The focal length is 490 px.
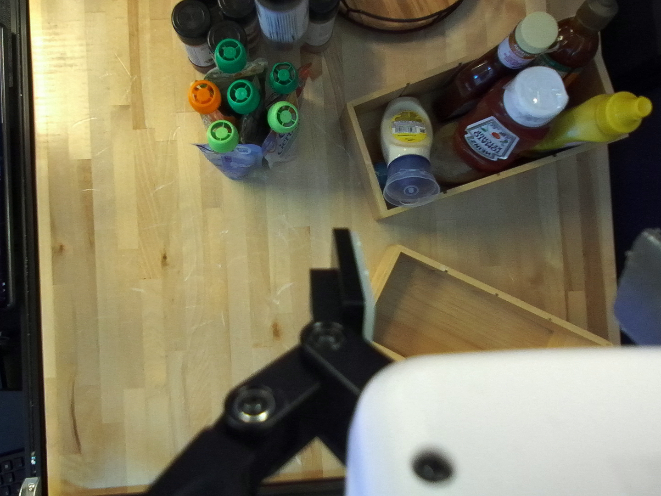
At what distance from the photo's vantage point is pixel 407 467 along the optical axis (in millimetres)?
66

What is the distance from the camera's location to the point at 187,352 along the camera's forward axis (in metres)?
0.621

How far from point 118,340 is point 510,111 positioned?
0.532 meters

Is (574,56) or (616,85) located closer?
(574,56)

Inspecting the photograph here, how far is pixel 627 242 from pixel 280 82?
2.304 feet

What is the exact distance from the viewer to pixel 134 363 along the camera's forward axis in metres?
0.614

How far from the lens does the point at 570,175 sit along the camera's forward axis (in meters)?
0.673

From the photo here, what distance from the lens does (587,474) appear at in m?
0.065

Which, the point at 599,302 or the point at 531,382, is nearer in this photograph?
the point at 531,382

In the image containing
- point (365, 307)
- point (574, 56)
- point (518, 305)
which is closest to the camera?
point (365, 307)

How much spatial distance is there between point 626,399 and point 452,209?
1.964 feet

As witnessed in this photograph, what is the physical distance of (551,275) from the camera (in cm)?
66.9

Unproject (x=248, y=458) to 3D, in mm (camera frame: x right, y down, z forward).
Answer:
(-15, 38, 88)

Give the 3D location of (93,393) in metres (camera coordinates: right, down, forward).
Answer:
(-0.306, 0.188, 0.609)

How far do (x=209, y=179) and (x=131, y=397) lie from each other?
30.0cm

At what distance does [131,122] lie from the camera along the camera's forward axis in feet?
2.020

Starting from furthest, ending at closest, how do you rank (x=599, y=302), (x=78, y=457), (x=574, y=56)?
(x=599, y=302) → (x=78, y=457) → (x=574, y=56)

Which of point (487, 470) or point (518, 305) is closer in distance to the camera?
point (487, 470)

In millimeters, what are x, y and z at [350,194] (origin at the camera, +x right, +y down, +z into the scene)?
(26, -71, 643)

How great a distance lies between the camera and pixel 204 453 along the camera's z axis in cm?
8.7

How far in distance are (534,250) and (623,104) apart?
23.8cm

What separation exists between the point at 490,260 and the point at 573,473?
0.624 metres

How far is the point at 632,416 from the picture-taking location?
7.2cm
